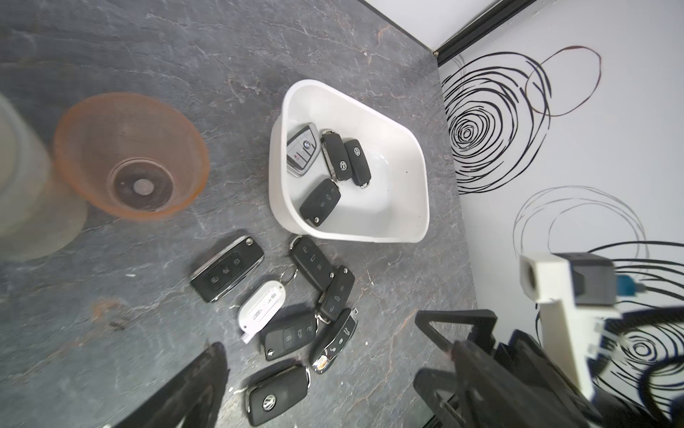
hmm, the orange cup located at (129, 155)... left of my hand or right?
left
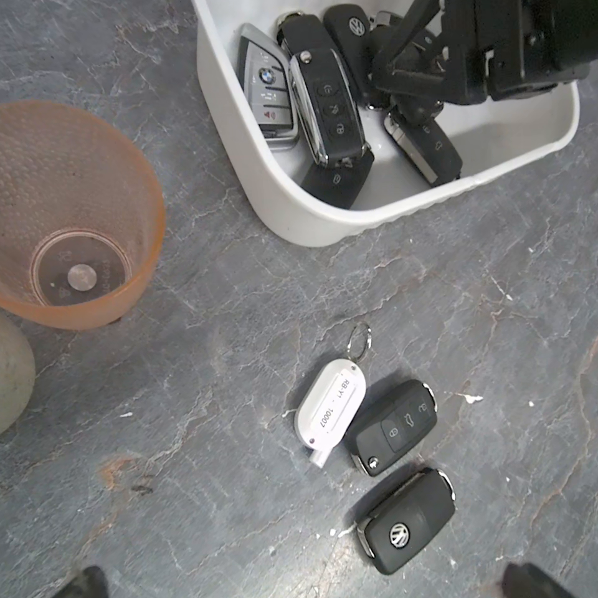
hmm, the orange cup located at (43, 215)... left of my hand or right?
left
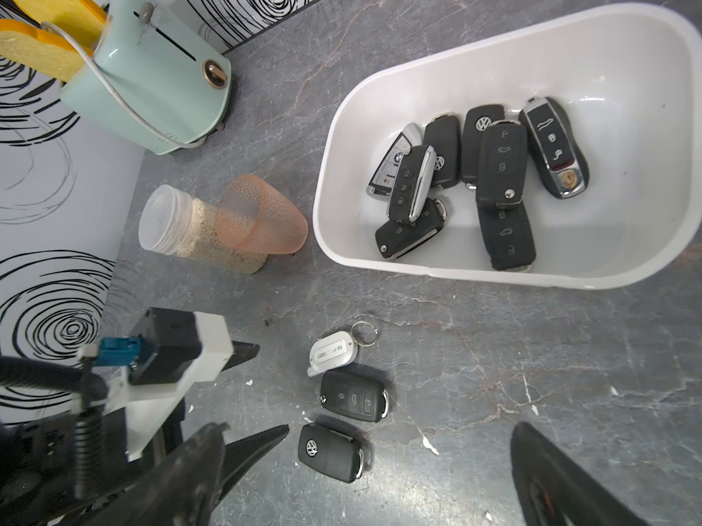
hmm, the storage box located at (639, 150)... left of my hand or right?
right
